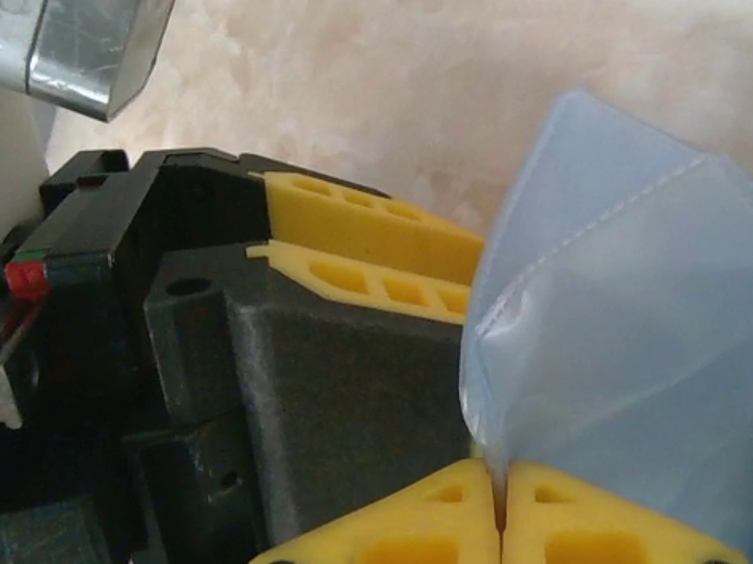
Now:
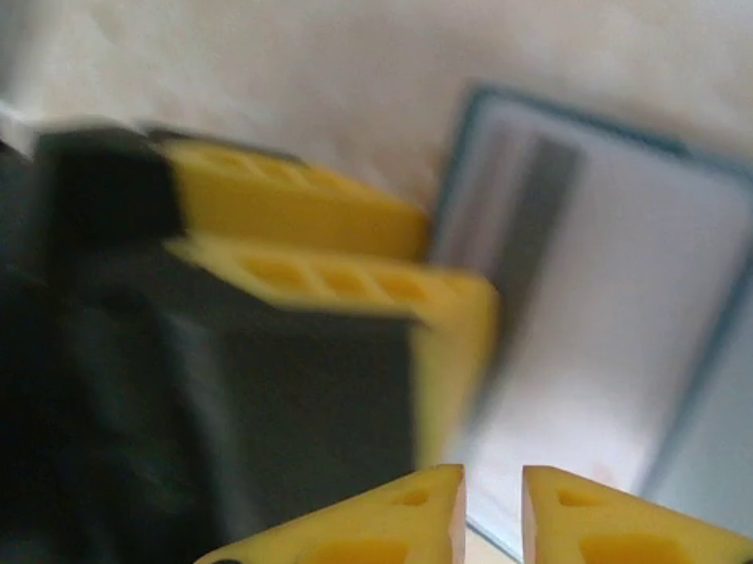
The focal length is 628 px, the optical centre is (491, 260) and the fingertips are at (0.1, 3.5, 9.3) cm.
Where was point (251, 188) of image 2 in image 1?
[332, 210]
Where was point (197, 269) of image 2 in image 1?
[265, 265]
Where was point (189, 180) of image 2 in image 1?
[273, 197]
